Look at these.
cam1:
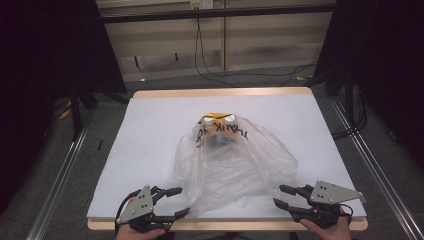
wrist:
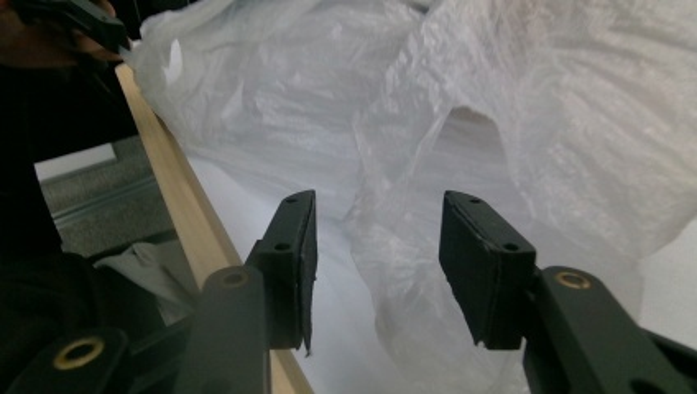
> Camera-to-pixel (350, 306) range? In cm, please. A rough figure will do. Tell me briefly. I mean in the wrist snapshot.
The camera sees pixel (350, 306) at a depth of 19 centimeters.
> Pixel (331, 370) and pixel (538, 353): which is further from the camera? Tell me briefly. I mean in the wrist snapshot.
Between pixel (331, 370) and pixel (538, 353), the greater distance from the camera belongs to pixel (331, 370).
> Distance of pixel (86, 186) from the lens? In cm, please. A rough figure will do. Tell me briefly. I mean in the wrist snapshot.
From where the picture was taken, pixel (86, 186) is about 140 centimeters away.
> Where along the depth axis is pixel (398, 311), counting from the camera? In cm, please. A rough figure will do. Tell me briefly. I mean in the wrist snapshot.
Pixel (398, 311) sits 18 centimeters from the camera.
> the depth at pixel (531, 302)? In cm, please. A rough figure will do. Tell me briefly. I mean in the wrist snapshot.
The estimated depth of pixel (531, 302) from the camera is 7 centimeters.
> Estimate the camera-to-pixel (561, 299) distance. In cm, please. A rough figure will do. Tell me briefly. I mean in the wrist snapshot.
The depth of pixel (561, 299) is 6 centimeters.
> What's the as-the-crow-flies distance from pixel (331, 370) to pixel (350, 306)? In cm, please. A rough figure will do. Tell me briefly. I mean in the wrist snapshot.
Straight-line distance, pixel (331, 370) to pixel (350, 306): 4 centimeters.
